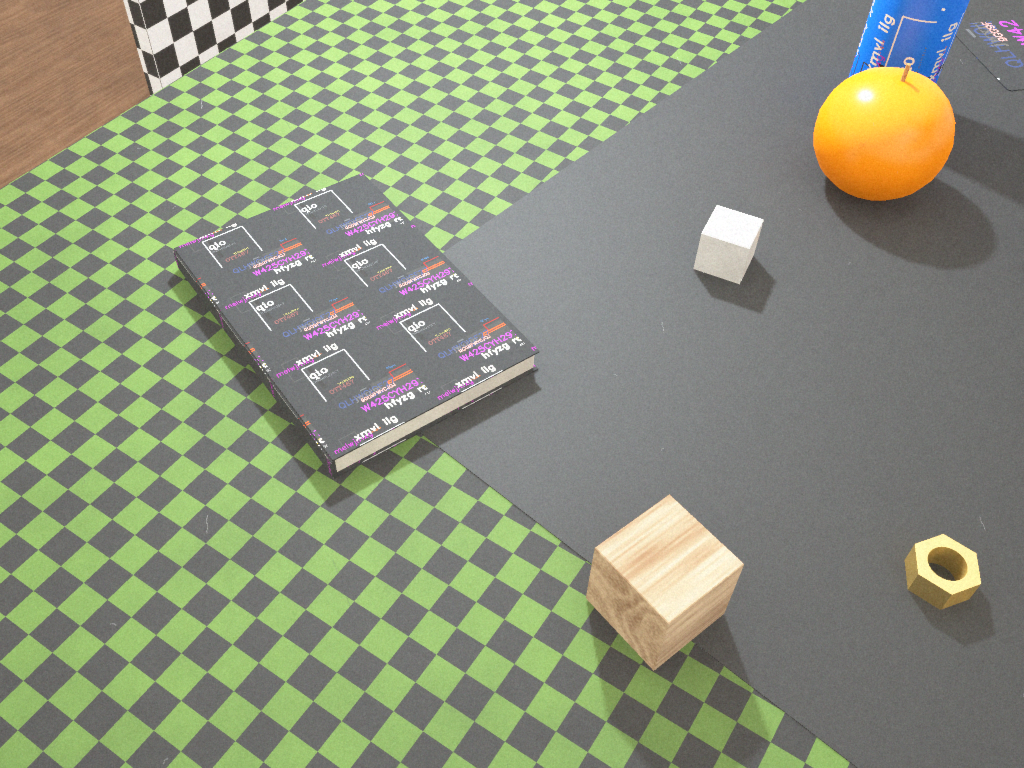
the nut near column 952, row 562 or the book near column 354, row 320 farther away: the book
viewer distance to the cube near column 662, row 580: 378 millimeters
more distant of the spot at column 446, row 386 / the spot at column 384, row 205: the spot at column 384, row 205
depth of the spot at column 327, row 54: 685 millimeters
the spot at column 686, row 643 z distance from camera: 404 millimeters
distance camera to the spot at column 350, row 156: 611 millimeters
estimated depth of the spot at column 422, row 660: 398 millimeters
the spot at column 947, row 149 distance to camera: 558 millimeters
